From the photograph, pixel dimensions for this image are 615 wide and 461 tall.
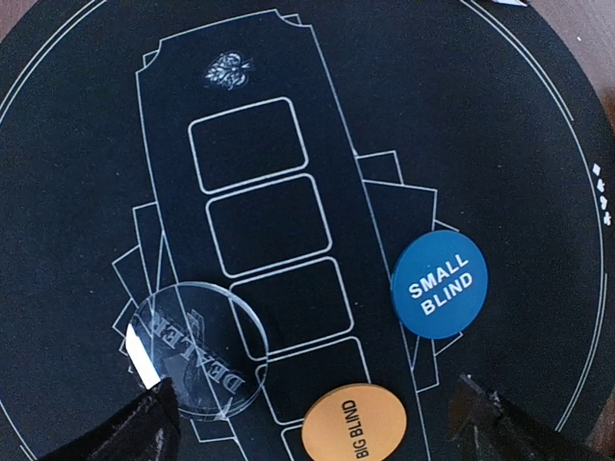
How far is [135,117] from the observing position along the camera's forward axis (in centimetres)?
12.9

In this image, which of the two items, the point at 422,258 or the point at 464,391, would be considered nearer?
the point at 464,391

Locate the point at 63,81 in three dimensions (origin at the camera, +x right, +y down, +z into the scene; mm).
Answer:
(-129, -78, 126)

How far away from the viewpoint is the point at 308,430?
0.419 feet

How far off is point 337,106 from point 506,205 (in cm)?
9.6

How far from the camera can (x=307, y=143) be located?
0.440 ft

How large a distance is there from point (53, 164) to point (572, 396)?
32.8cm

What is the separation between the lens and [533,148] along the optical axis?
0.472 feet

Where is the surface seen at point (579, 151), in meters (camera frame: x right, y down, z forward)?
(0.166, -0.048, 0.147)

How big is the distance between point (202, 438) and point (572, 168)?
0.806ft

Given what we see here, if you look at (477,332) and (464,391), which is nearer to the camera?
(464,391)

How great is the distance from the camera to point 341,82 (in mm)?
136

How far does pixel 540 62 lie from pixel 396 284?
16.6cm

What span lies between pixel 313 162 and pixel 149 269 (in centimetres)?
8.3

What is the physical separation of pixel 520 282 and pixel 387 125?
0.339 feet

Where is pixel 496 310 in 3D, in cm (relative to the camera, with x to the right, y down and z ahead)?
(9.3, 3.9, 13.9)

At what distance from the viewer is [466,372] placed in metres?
0.137

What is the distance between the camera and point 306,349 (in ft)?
0.432

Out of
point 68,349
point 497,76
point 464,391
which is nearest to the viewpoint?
point 464,391

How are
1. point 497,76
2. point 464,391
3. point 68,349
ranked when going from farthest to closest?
point 497,76 → point 68,349 → point 464,391

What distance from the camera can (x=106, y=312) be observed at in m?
0.125

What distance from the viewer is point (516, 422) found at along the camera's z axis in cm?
5.8
